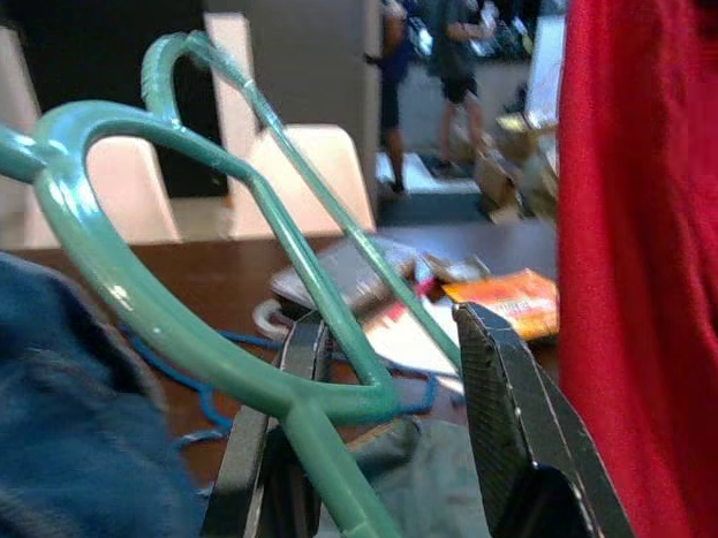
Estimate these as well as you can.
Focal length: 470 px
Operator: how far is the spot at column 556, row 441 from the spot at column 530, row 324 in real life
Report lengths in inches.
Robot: Close to 16.6in.
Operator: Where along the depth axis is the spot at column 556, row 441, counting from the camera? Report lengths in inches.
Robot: About 2.7in.
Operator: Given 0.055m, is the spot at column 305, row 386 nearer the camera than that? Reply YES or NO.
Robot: NO.
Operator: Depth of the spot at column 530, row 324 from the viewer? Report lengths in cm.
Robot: Its depth is about 46.4cm.
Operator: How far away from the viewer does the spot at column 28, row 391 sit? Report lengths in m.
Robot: Roughly 0.197m.
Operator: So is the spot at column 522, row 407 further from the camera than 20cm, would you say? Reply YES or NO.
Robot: NO.
